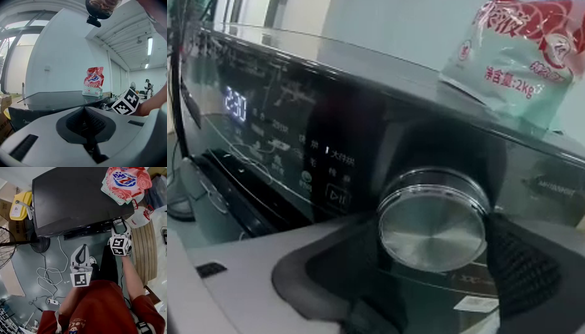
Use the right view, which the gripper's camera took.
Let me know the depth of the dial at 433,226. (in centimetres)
9 centimetres

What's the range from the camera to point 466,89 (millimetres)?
157 millimetres

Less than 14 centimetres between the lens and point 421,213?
yes

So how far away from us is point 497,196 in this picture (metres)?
0.10 metres

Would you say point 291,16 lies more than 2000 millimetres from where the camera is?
no

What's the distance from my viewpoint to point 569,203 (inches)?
3 inches

